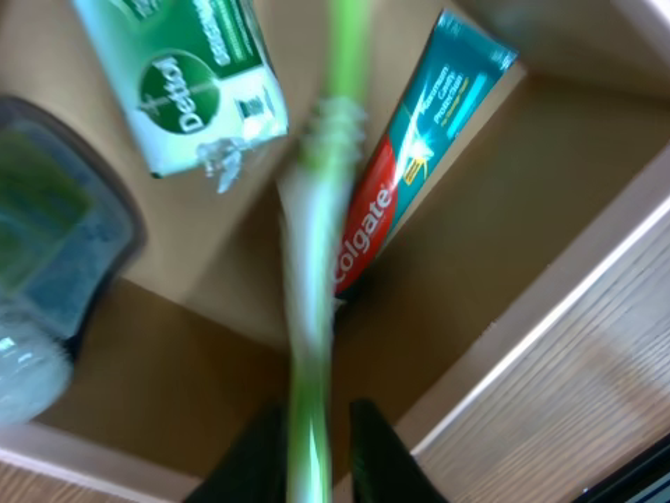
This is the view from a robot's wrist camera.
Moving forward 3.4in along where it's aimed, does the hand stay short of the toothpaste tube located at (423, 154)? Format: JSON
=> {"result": true}
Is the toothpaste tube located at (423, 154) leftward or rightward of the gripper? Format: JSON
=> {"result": "right"}
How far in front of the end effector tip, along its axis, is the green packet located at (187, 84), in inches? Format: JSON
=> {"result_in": 3.7}
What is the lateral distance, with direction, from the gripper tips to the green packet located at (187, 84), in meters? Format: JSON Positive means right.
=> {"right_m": -0.045}
